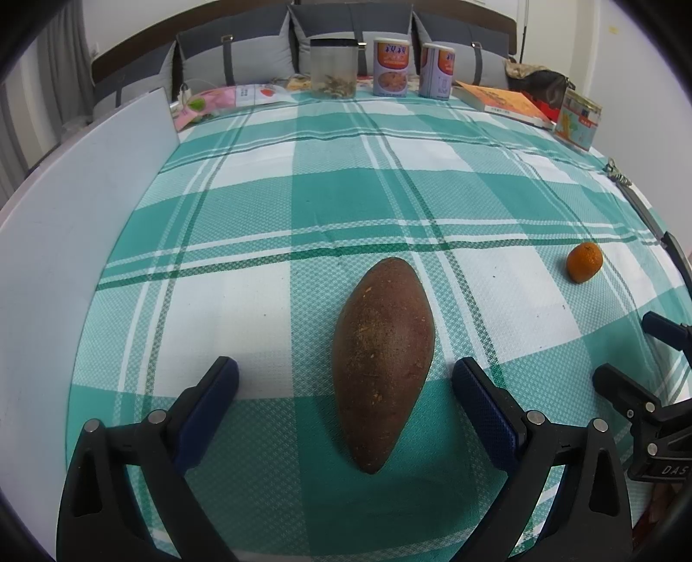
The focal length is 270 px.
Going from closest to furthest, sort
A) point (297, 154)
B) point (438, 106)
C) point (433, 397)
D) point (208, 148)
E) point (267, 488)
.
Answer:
point (267, 488) → point (433, 397) → point (297, 154) → point (208, 148) → point (438, 106)

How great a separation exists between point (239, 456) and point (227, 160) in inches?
10.43

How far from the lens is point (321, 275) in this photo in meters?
0.143

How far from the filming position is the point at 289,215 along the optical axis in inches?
6.91

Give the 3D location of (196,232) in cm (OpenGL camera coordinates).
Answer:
(-10.6, 3.9, -17.0)

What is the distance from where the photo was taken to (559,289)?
13.4 cm

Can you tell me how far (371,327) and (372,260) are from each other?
68 millimetres

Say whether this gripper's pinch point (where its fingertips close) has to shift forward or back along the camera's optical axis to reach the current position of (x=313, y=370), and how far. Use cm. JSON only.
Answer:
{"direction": "back", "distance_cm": 1.9}

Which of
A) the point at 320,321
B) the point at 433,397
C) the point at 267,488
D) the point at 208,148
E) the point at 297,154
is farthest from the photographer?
the point at 208,148

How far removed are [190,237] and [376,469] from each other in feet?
0.592

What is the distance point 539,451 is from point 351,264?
12.5cm

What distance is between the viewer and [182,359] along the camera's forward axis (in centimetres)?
11.4

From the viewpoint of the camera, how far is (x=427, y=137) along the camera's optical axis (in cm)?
26.4

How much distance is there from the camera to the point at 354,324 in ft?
0.297

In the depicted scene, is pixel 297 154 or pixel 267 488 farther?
pixel 297 154

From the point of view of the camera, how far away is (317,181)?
0.201m

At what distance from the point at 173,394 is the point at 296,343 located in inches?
2.67

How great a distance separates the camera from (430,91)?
39.0cm

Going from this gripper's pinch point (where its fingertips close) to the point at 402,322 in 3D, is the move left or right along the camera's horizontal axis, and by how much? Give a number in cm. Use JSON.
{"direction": "right", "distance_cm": 2.0}

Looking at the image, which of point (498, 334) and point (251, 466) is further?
point (498, 334)

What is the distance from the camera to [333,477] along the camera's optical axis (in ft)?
0.275

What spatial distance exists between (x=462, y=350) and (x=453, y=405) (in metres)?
0.027

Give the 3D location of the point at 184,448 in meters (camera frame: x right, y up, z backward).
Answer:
(-0.045, -0.047, -0.056)

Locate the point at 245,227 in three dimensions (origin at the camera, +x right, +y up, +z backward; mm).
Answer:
(-66, 40, -171)

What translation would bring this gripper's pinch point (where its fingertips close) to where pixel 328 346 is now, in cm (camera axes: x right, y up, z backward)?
(-0.6, 0.8, 1.2)

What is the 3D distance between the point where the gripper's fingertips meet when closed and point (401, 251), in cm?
6.8

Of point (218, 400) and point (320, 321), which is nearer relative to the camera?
point (218, 400)
